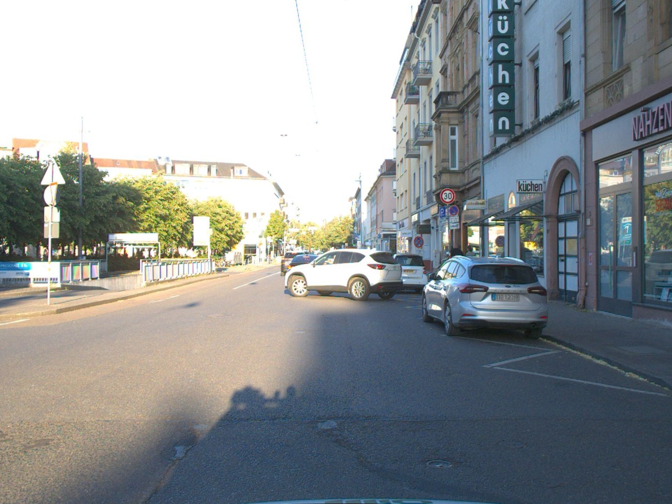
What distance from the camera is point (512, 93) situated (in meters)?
23.1

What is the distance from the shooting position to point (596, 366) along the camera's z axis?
9373 millimetres

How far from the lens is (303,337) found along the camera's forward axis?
1209 cm

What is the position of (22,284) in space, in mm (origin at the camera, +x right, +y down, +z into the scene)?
(-14301, 1396, 31094)

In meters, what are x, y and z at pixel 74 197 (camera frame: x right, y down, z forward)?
(-18.08, -3.62, 47.11)

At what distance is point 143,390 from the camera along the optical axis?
7403mm

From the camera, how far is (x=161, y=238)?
5964cm

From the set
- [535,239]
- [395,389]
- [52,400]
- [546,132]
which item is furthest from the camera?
[535,239]

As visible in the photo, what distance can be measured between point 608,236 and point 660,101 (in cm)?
411

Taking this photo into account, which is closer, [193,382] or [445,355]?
[193,382]

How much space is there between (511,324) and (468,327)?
81cm

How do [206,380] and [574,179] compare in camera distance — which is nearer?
[206,380]

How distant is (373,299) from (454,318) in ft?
33.0

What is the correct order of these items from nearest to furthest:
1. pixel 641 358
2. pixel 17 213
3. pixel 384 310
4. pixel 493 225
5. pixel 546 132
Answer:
pixel 641 358 < pixel 384 310 < pixel 546 132 < pixel 493 225 < pixel 17 213

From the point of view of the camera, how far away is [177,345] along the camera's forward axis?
36.2ft

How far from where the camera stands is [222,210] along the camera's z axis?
73517 mm

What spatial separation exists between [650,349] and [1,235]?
39.0 meters

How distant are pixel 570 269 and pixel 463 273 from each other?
809 centimetres

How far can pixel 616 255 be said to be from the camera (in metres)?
15.9

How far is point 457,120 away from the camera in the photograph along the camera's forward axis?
34.0 m

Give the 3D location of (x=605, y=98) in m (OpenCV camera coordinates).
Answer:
(6.59, -3.58, 16.49)

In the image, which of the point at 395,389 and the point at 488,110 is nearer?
the point at 395,389

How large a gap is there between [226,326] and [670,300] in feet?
29.4
